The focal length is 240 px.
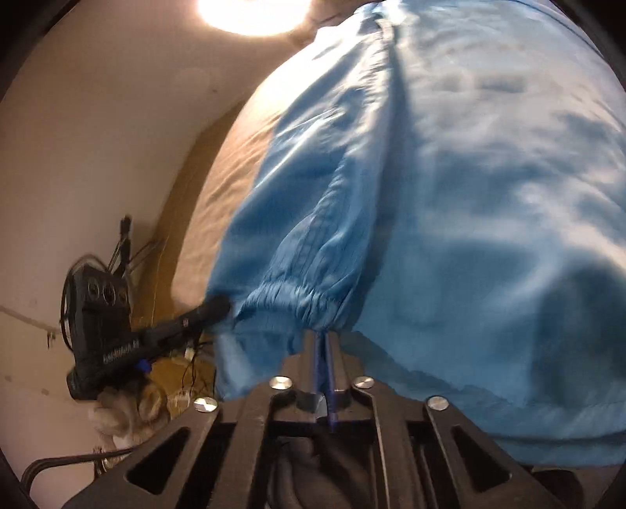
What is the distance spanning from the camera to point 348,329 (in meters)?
0.132

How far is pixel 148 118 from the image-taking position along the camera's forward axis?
1649 mm

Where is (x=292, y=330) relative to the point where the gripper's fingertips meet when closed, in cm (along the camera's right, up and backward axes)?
(-1.4, 0.1, -1.3)

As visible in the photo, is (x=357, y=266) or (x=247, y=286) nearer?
(x=357, y=266)

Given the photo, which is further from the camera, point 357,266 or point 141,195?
point 141,195

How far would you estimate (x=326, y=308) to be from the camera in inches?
5.11

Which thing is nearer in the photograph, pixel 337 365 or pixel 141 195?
pixel 337 365

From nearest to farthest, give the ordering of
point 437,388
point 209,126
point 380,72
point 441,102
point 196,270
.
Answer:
point 437,388
point 441,102
point 380,72
point 196,270
point 209,126

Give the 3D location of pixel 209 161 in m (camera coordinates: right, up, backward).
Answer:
(-0.759, 0.812, -1.523)

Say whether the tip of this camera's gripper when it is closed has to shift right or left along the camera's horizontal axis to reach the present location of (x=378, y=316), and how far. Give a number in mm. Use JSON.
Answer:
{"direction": "right", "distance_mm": 33}

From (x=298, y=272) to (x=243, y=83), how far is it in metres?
2.109

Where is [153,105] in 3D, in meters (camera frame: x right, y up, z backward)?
(-1.637, 1.706, -1.603)

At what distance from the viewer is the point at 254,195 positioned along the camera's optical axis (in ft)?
0.624

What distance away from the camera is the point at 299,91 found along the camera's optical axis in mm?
292

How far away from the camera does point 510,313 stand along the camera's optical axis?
0.076m

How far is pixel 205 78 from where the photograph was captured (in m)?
1.387

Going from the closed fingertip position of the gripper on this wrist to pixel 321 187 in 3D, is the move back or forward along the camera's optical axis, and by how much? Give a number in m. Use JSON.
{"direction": "forward", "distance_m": 0.040}

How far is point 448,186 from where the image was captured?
4.44 inches

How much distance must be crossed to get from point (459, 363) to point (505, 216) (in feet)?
0.241

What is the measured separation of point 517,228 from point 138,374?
0.296 metres

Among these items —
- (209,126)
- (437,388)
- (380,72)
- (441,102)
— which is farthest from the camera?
(209,126)

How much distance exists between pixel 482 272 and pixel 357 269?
6.6 centimetres

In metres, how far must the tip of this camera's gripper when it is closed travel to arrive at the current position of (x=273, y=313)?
0.034

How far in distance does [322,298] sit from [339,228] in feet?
0.134

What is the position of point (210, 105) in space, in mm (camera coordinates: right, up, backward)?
(-975, 1587, -1735)

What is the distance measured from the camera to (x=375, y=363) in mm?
115

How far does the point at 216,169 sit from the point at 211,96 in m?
1.957
